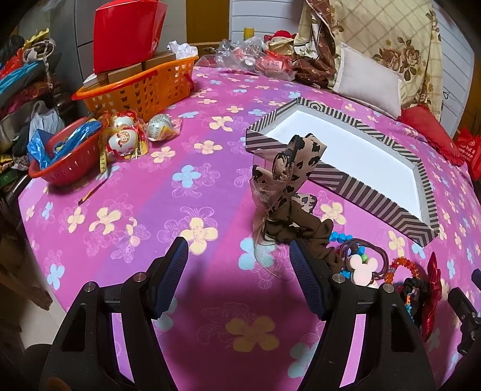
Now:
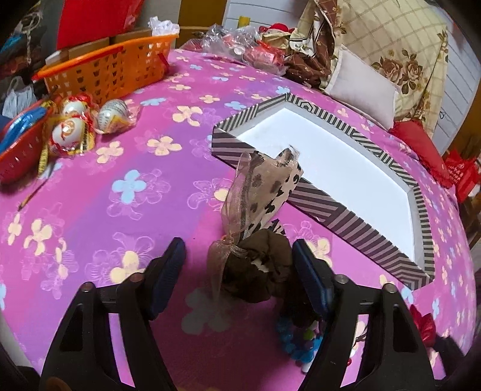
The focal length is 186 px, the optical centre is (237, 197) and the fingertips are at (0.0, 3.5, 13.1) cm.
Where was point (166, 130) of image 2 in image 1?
[206, 136]
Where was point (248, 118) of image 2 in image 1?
[270, 121]
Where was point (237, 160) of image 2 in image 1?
[266, 152]
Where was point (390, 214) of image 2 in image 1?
[396, 183]
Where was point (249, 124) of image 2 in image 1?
[271, 126]
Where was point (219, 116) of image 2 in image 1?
[246, 122]
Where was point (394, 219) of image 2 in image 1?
[399, 187]
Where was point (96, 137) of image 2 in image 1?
[148, 144]
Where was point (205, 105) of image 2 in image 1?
[233, 114]
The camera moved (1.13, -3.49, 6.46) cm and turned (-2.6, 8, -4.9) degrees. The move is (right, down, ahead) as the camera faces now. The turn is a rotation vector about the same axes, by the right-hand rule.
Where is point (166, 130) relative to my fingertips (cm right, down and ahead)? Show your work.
Same point in image 1: (206, 136)
Lens distortion: too large to triangulate
Depth ≈ 22.7 cm
Right of the camera ≈ -9.7 cm
Down from the camera ≈ -8.9 cm
From the fingertips = (right, down, depth) - fingertips = (-9.7, -8.9, 22.7) - (0.0, 3.5, 13.1) = (-9.7, -12.4, 9.6) cm
Would the fingertips close on that exact spot? no
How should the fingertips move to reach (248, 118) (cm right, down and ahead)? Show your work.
Same point in image 1: (270, 121)
Lens distortion: small
Corrected for the turn = (270, 121) rotated by (2.6, -8, 4.9) degrees = (251, 114)
Disparity in y = 114 - 118 = -4 px, too small to triangulate
Depth ≈ 23.5 cm
Right of the camera ≈ 1.4 cm
Down from the camera ≈ -10.7 cm
From the fingertips = (right, down, depth) - fingertips = (1.4, -10.7, 23.5) - (0.0, 3.5, 13.1) = (1.4, -14.2, 10.4) cm
Would the fingertips close on that exact spot? no
